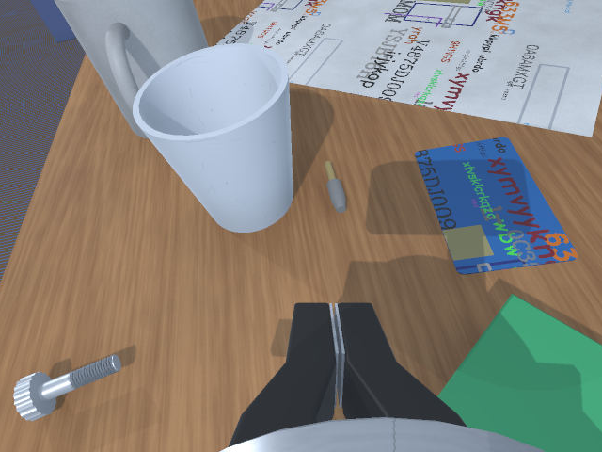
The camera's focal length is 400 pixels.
From this vantage point, how far off is the bolt at column 44, row 391? (Unit: cm)
=> 17.2 centimeters
So is the card at column 491, row 208 further from the camera than 42 centimeters, would you say? Reply YES or NO.
=> NO
Where along the depth axis is point column 140, row 181, counting from the camera? (Unit: cm)
=> 26.7 centimeters
Which has the larger distance to the camera, point column 485, row 44 or the plug at column 335, row 189?
=> Point column 485, row 44
Depth ordering question: the cup at column 236, row 154 in front of the mug at column 144, row 36 relative to the camera? Reply YES or NO.
=> YES
Is point column 413, row 189 more in the foreground than point column 39, row 136? Reply YES or NO.
=> YES
Given point column 457, row 40 and point column 247, row 157, return the one closer to the camera.
=> Point column 247, row 157
